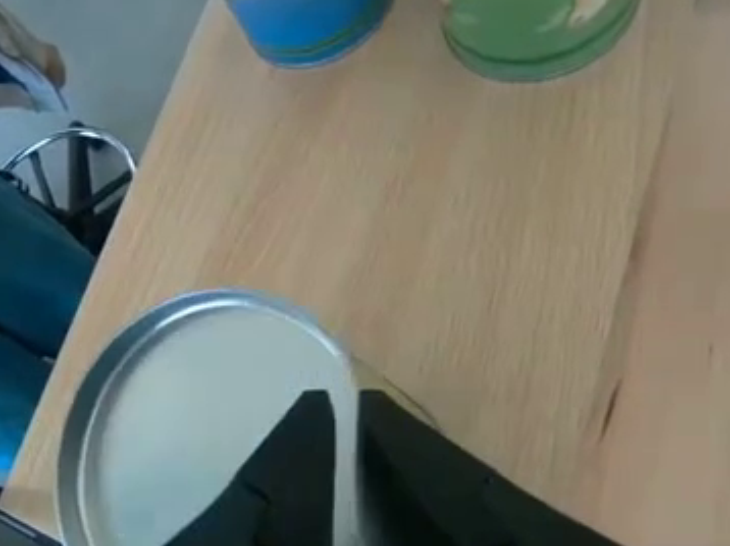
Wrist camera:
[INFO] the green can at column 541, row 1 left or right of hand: right
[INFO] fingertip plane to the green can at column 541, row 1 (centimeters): 12.4
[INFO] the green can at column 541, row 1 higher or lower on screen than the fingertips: higher
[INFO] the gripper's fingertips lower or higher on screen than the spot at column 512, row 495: higher
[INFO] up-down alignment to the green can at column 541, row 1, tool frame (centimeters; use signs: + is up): 7.4
